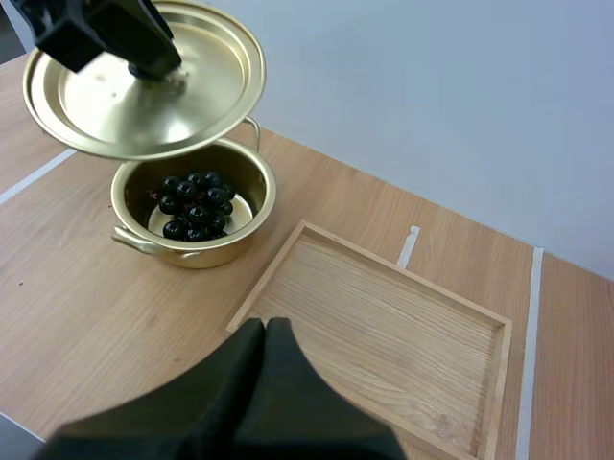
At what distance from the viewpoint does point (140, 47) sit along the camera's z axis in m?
0.215

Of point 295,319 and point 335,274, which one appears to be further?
point 335,274

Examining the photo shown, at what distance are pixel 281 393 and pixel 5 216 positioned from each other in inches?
18.89

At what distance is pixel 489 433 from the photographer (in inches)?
12.78

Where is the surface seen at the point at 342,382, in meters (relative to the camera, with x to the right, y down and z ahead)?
(0.031, 0.140, 0.348)

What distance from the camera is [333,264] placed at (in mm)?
425

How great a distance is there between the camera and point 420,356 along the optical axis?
374mm

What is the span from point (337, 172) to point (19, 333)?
0.404 metres

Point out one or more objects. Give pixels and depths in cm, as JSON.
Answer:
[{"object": "pot", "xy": [197, 253], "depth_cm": 35.2}, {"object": "tray", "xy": [384, 327], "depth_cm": 38.8}, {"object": "lid", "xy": [106, 101], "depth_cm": 25.7}]

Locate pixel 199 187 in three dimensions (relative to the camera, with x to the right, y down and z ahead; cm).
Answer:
(-11.3, -4.7, 37.9)

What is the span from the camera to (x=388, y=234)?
1.560ft

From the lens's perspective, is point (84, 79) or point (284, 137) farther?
point (284, 137)

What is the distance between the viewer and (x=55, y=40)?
0.504 ft

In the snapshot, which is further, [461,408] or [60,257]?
[60,257]

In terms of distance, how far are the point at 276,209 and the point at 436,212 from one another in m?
0.220

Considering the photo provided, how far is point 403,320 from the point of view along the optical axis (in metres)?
0.396

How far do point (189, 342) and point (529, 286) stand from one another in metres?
0.403

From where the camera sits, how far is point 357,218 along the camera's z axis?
485mm
